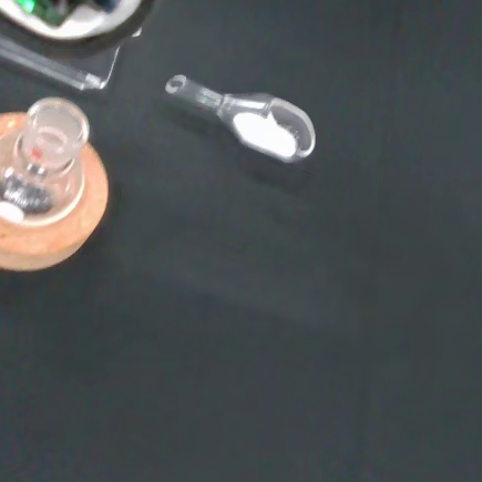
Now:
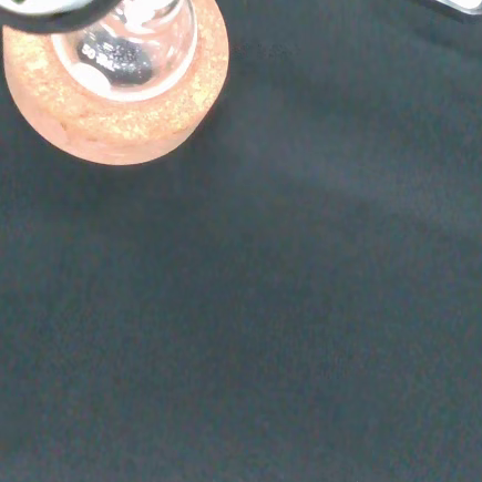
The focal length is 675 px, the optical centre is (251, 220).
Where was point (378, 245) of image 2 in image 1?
[219, 326]
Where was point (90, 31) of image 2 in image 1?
[8, 181]
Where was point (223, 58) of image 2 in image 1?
[103, 196]
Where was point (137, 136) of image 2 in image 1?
[40, 250]
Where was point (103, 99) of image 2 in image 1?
[16, 225]
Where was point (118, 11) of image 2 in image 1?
[28, 169]
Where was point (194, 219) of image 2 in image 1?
[81, 309]
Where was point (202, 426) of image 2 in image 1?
[83, 462]
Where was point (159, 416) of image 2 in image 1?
[50, 455]
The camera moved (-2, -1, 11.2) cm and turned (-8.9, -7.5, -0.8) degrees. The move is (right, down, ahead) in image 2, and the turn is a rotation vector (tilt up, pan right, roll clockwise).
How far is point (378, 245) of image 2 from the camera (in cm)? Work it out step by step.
Match in image 1: (219, 326)
Lens distortion: small
With the camera's turn undone = (219, 326) rotated by (8.9, 7.5, 0.8) degrees = (307, 220)
Shift in x = 307 − 378 = -71 px
Pixels from centre = 307 − 251 = 56 px
Depth = (focal length × move right − pixels from centre × move ahead) / shift = (675 × (-2) − 56 × 11.2) / (-71) = (-1350 − 627.2) / (-71) = -1977.2 / (-71) = 27.8 cm
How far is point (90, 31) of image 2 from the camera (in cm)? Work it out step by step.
Match in image 1: (8, 181)
Lens distortion: small
With the camera's turn undone = (8, 181) rotated by (8.9, 7.5, 0.8) degrees = (101, 75)
Shift in y = 75 − 31 = 44 px
Pixels from centre = 75 − 220 = -145 px
Depth = (focal length × move down − pixels from centre × move ahead) / shift = (675 × (-1) − (-145) × 11.2) / 44 = (-675 − (-1624)) / 44 = 949 / 44 = 21.6 cm
